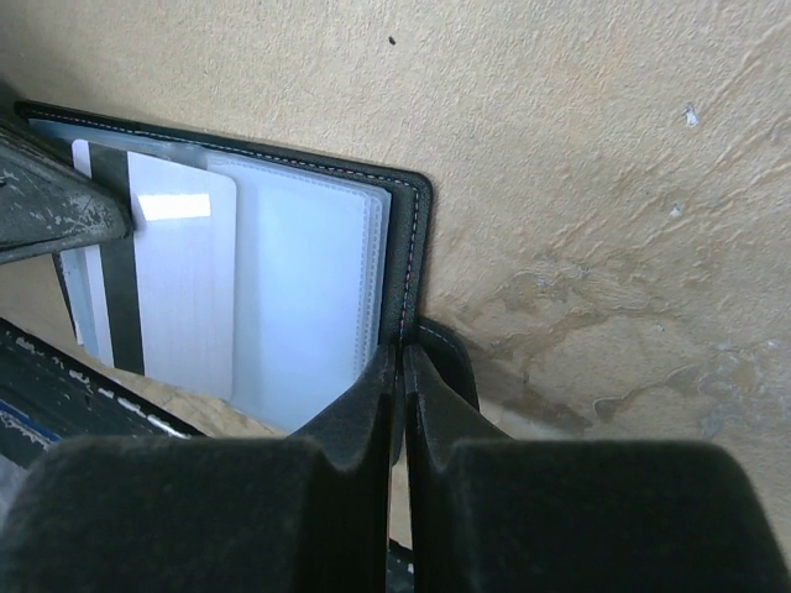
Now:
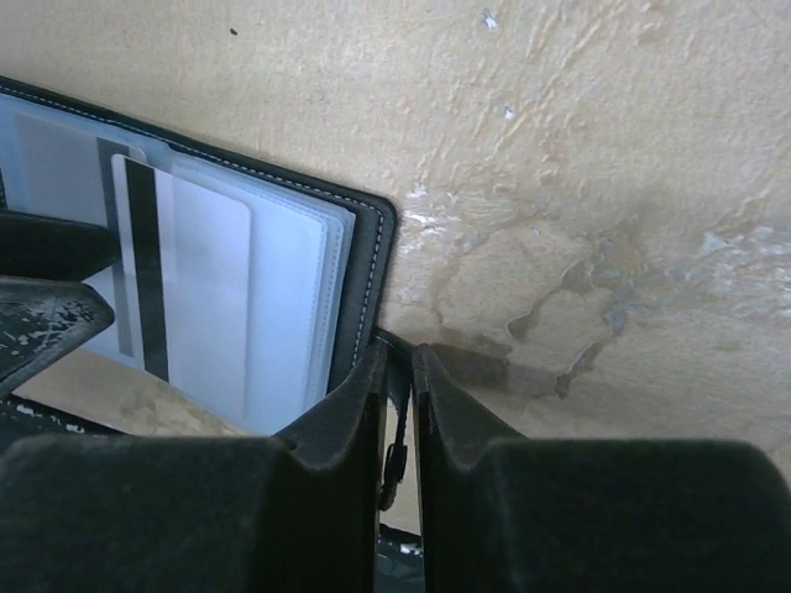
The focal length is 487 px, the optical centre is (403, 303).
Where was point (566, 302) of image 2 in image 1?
[665, 398]
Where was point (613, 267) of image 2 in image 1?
[727, 380]
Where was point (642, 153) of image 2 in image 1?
out of view
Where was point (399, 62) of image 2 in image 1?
[574, 127]
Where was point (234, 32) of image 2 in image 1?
[392, 41]
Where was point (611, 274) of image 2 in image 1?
[722, 386]
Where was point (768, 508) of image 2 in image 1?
on the gripper
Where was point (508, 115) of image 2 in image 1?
[674, 212]
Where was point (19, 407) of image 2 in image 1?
[19, 340]
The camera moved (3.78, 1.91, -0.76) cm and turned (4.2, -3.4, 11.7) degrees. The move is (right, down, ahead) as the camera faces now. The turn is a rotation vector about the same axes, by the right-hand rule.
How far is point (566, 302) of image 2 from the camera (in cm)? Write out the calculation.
In image 1: (665, 398)
Lens distortion: small
Without the rotation = (665, 398) rotated by (-4.2, 3.4, -11.7) degrees = (726, 378)
Parallax in x = 726 - 566 = 160 px
Pixels from centre = 726 - 403 = 323 px
Depth = (focal length * move right - pixels from centre * move ahead) / parallax = (487 * 3.78 - 323 * (-0.76)) / 160 = (1840.86 - (-245.48)) / 160 = 2086.34 / 160 = 13.0 cm
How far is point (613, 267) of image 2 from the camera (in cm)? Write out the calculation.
In image 1: (727, 380)
Lens distortion: small
Without the rotation = (727, 380) rotated by (-4.2, 3.4, -11.7) degrees = (787, 347)
Parallax in x = 787 - 613 = 174 px
Pixels from centre = 787 - 403 = 384 px
Depth = (focal length * move right - pixels from centre * move ahead) / parallax = (487 * 3.78 - 384 * (-0.76)) / 174 = (1840.86 - (-291.84)) / 174 = 2132.7 / 174 = 12.3 cm
